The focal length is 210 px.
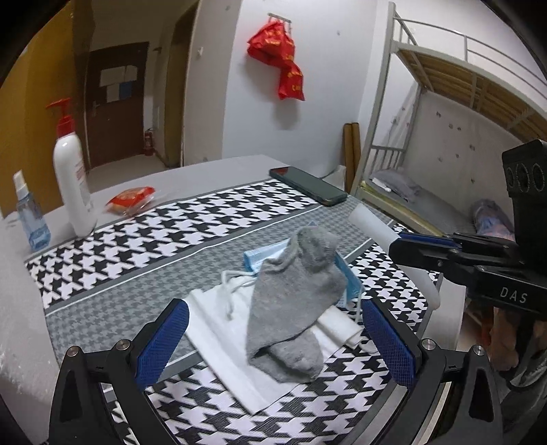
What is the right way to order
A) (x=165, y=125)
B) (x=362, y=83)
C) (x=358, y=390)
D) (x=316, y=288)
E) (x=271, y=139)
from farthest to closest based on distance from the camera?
(x=165, y=125)
(x=362, y=83)
(x=271, y=139)
(x=316, y=288)
(x=358, y=390)

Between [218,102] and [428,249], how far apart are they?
1.411m

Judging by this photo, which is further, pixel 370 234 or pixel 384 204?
pixel 384 204

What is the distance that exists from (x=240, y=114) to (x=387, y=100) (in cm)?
160.1

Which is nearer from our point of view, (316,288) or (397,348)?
(397,348)

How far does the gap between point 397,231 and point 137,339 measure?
1.265 feet

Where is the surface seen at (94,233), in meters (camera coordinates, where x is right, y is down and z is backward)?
(-0.262, -0.007, -0.223)

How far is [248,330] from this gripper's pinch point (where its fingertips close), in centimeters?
5.3

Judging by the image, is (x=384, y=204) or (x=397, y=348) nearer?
(x=397, y=348)

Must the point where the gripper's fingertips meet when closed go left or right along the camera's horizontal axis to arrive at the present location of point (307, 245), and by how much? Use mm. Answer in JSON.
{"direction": "right", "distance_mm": 31}

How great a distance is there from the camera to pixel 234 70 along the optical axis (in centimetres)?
94.3

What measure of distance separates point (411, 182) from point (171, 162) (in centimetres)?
270.6

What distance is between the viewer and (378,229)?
0.141 m

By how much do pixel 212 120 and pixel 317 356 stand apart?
1.483 meters

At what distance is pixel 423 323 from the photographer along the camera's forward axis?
179 millimetres

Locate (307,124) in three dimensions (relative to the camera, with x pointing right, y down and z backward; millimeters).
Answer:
(275, -957, -1576)

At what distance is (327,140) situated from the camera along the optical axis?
6.039 ft

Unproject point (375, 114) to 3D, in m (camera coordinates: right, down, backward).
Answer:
(0.608, -0.747, -1.011)

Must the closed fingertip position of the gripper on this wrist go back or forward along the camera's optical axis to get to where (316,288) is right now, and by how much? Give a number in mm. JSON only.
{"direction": "forward", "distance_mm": 53}

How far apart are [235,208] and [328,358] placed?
0.800ft

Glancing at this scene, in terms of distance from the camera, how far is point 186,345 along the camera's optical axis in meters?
0.142

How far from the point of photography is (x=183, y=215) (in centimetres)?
28.2

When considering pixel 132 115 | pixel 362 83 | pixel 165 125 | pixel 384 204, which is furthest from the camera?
pixel 132 115

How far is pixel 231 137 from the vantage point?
48.44 inches

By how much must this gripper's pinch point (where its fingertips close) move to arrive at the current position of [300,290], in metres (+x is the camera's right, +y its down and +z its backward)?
(0.023, 0.012, -0.054)

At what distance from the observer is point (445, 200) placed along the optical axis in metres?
1.532

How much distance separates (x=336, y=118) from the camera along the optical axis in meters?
1.739
